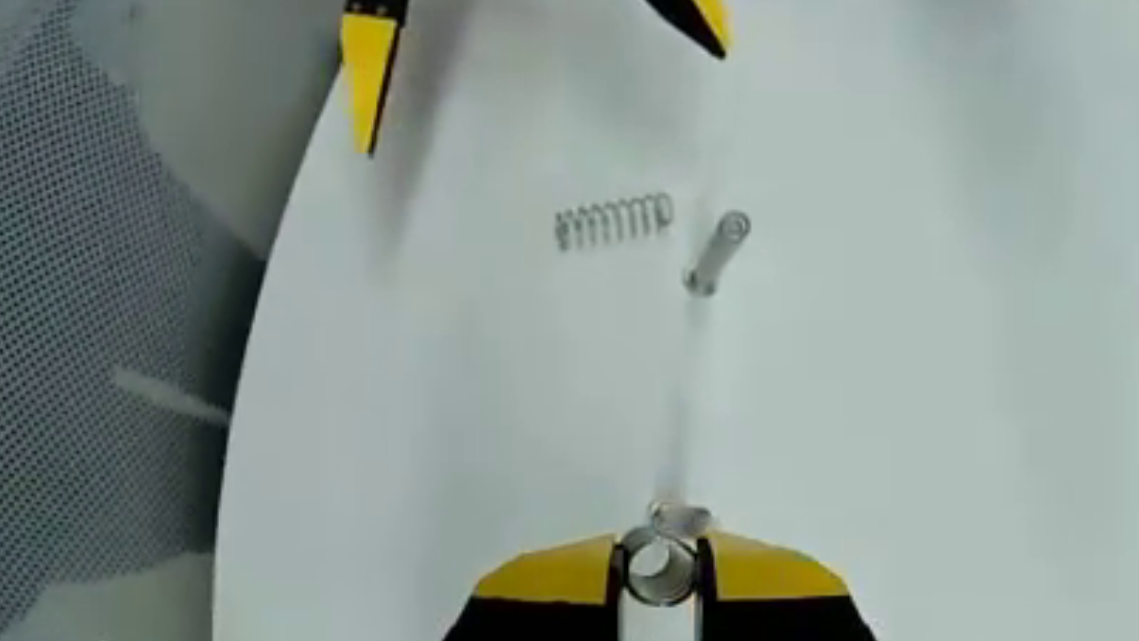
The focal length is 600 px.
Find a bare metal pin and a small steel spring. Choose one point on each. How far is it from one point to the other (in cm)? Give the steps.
Bare metal pin: at (732, 231), depth ≈ 21.5 cm
Small steel spring: at (619, 219), depth ≈ 27.4 cm
Offset in the image plane ≈ 4.4 cm
Depth offset = 27.4 − 21.5 = 5.9 cm
Total distance = √(offset in the image plane² + depth offset²) = √(4.4² + 5.9²) = 7.4 cm
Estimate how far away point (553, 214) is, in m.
0.27
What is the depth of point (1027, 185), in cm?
32.2
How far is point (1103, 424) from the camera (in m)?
0.27
